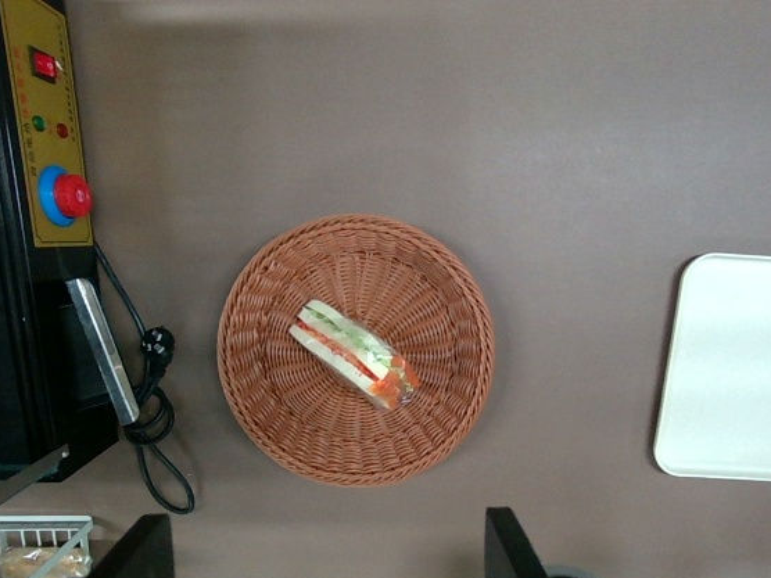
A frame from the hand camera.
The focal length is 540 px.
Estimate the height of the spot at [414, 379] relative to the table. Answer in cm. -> Its height is 3.1 cm.
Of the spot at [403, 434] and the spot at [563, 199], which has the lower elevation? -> It's the spot at [563, 199].
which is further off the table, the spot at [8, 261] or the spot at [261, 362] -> The spot at [8, 261] is higher.
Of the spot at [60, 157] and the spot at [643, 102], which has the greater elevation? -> The spot at [60, 157] is higher.
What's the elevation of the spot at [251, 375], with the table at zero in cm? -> Its height is 3.9 cm.
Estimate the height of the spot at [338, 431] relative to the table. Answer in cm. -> It's 2.4 cm up.
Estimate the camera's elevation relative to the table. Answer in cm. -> It's 61.2 cm up.
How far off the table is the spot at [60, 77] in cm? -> Its height is 4.4 cm.
